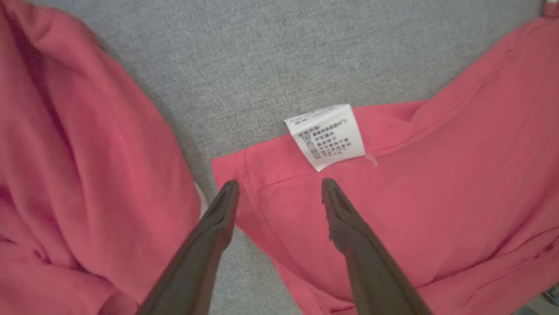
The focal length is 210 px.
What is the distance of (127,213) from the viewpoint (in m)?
0.085

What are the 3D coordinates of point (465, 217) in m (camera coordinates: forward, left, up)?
(0.138, -0.126, -0.034)

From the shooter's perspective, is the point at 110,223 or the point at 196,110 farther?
the point at 196,110

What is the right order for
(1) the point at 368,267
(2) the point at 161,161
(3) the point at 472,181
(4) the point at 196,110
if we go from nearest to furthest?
1. (1) the point at 368,267
2. (2) the point at 161,161
3. (4) the point at 196,110
4. (3) the point at 472,181

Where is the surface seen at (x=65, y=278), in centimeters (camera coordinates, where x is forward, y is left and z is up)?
(8.4, 8.9, -4.7)

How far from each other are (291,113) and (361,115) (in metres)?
0.037

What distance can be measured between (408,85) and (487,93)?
0.056m

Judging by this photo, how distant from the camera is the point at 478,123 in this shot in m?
0.131

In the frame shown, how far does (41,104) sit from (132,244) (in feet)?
0.202

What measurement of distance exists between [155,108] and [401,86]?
0.434 ft

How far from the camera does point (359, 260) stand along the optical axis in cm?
6.7

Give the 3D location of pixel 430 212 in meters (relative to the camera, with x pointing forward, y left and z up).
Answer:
(0.134, -0.097, -0.030)

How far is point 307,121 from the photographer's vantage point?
0.283 ft

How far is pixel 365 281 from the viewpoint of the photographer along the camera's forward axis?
0.062 m

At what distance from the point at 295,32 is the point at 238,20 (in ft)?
0.100

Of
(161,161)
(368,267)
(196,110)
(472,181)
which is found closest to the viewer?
(368,267)

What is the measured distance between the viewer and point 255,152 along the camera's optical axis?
0.112m

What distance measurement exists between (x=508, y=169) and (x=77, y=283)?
0.827 ft

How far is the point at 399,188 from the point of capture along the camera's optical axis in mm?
129

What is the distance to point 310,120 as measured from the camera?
0.086m

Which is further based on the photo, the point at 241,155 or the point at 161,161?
the point at 241,155

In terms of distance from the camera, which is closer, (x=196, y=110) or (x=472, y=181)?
(x=196, y=110)

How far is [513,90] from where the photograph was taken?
131 mm
